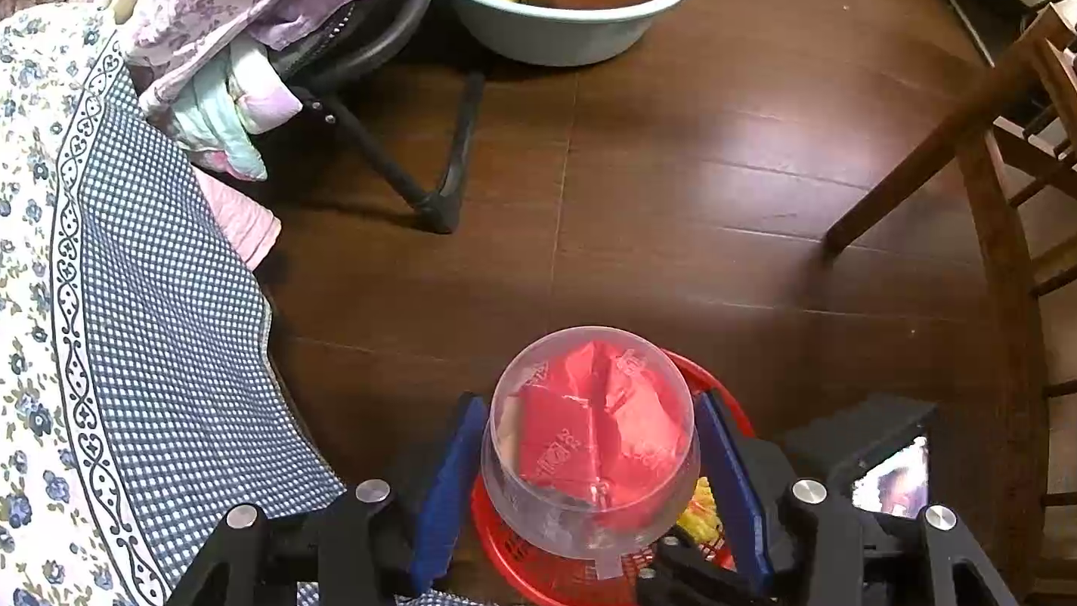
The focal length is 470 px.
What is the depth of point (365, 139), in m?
0.368
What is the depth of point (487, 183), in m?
0.572
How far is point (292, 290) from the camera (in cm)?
50.9
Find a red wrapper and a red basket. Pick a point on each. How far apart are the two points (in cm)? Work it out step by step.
Red wrapper: at (601, 432), depth ≈ 8.6 cm
Red basket: at (564, 585), depth ≈ 29.9 cm
Gap across the image ≈ 20.1 cm
Depth gap = 29.9 − 8.6 = 21.3 cm
Total distance = √(gap across the image² + depth gap²) = √(20.1² + 21.3²) = 29.3 cm
